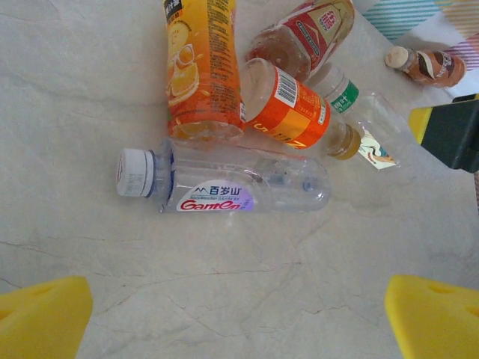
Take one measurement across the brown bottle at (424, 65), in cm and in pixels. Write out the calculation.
Actual size ≈ 5.5 cm
Edge pixels: (421, 83), (428, 50)
Apparent size = √((428 − 421)² + (83 − 50)²) = 34 px
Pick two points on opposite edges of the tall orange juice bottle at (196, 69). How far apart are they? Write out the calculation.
Actual size ≈ 5.4 cm
Edge pixels: (167, 70), (237, 68)
Apparent size = √((237 − 167)² + (70 − 68)²) = 70 px
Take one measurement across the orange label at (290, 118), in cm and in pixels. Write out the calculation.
Actual size ≈ 5.3 cm
Edge pixels: (279, 140), (307, 87)
Apparent size = √((307 − 279)² + (140 − 87)²) = 60 px
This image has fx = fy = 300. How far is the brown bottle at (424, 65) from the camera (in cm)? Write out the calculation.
Distance from the camera = focal length × actual size / apparent size = 300 × 5.5 / 34 = 48.5 cm
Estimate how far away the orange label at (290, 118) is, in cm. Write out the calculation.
Distance from the camera = focal length × actual size / apparent size = 300 × 5.3 / 60 = 26.5 cm
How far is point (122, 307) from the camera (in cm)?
20.3
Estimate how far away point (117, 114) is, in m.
0.229
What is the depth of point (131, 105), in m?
0.236
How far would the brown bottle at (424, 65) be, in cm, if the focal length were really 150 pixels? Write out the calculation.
Distance from the camera = focal length × actual size / apparent size = 150 × 5.5 / 34 = 24.3 cm
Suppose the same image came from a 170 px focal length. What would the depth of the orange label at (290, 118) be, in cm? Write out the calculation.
Distance from the camera = focal length × actual size / apparent size = 170 × 5.3 / 60 = 15.0 cm
